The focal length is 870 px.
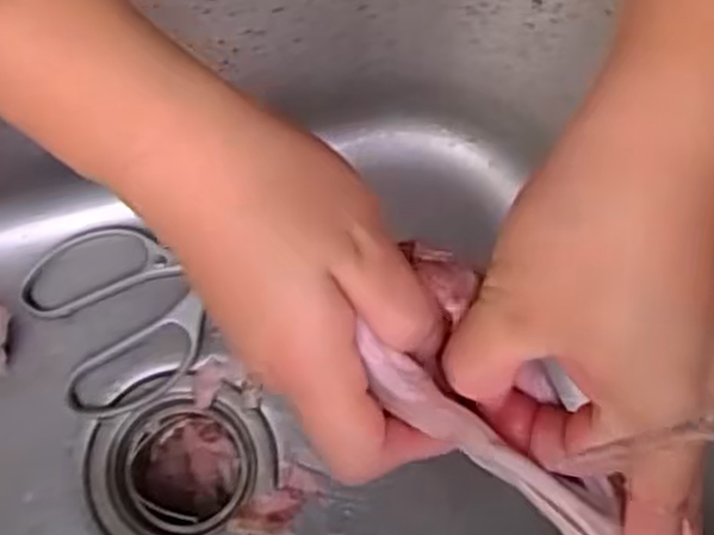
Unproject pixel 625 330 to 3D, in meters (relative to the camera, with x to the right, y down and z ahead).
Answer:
(0.069, 0.016, 0.229)

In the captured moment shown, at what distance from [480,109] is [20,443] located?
1.093ft

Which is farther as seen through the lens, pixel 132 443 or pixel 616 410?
pixel 132 443

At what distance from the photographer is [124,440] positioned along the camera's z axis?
0.512m

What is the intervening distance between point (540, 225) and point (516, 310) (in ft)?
0.080

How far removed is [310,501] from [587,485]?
0.789 ft

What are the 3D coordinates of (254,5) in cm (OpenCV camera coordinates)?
(-4.8, -12.3, 40.2)

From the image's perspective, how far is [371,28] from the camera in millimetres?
436

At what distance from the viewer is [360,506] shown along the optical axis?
495mm

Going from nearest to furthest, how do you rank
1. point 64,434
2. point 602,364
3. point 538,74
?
point 602,364 < point 538,74 < point 64,434

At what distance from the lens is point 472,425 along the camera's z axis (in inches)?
10.17

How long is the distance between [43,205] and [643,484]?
0.393 m

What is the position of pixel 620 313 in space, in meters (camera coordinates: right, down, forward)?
(0.068, 0.012, 0.229)

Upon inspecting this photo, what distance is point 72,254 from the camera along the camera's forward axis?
520 millimetres

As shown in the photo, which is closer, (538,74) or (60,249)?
(538,74)

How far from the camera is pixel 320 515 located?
0.493 metres

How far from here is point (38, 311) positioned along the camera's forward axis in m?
0.515

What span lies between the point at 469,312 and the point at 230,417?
0.288 metres

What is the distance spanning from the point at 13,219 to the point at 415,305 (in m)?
0.366

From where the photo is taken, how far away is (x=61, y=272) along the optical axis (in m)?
0.519

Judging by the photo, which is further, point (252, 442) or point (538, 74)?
point (252, 442)

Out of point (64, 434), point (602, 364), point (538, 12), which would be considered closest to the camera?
point (602, 364)

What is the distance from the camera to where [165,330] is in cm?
51.1
